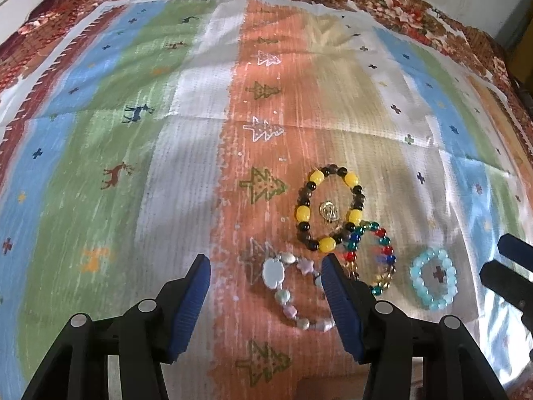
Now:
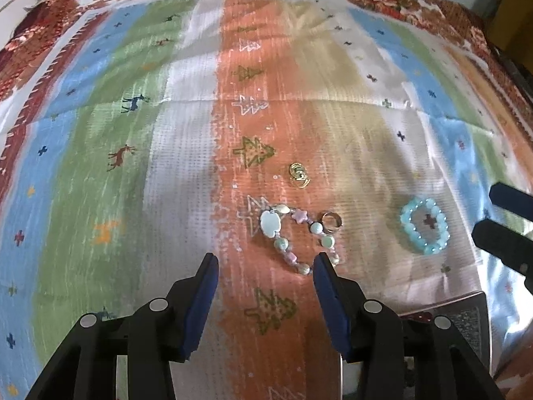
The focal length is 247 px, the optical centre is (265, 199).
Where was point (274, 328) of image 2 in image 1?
[265, 381]
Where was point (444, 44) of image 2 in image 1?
[467, 74]
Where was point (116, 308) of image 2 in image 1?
hidden
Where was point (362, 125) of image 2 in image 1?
[381, 163]
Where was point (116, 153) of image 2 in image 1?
[111, 169]
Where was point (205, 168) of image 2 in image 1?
[207, 200]
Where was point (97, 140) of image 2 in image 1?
[93, 151]
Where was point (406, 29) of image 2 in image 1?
[431, 55]
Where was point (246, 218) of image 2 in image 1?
[247, 263]
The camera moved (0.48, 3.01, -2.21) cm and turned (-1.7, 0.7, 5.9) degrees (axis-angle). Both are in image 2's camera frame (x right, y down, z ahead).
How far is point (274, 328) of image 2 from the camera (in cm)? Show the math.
Same point in image 1: (265, 381)
Lens distortion: too large to triangulate
Depth ≈ 17.5 cm
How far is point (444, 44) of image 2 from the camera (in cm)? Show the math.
Same point in image 1: (467, 74)
Lens distortion: too large to triangulate
Depth ≈ 52.9 cm
